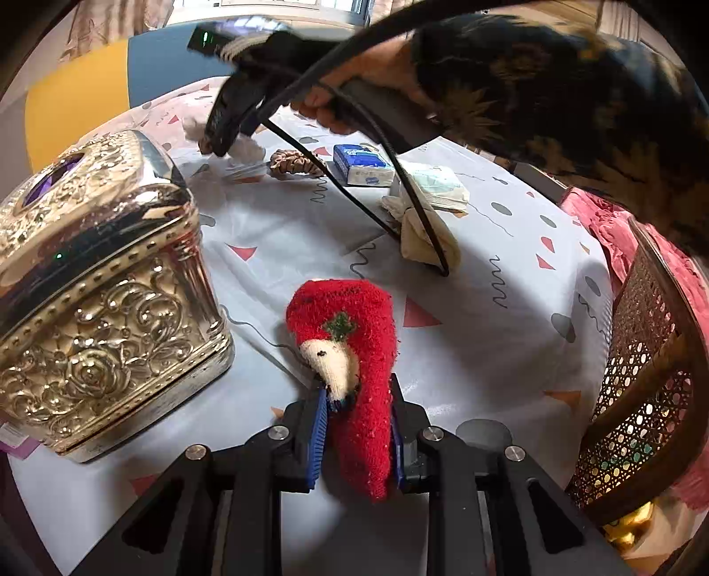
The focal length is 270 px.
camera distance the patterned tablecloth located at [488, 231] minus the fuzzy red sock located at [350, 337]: 14.7 cm
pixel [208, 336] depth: 10.3 cm
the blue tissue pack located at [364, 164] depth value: 26.2 cm
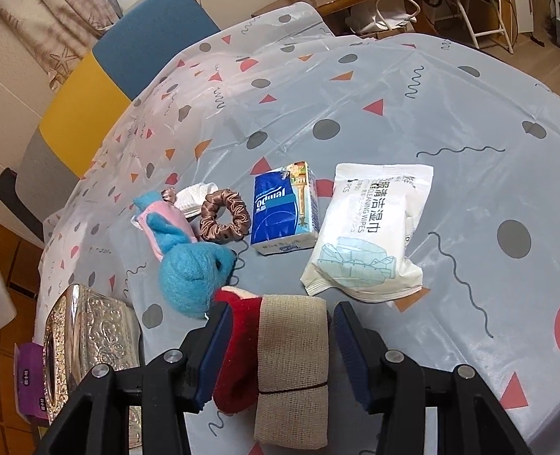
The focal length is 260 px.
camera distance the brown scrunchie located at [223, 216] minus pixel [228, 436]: 12.5 cm
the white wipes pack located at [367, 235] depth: 15.7 cm
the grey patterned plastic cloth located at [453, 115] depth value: 19.8 cm
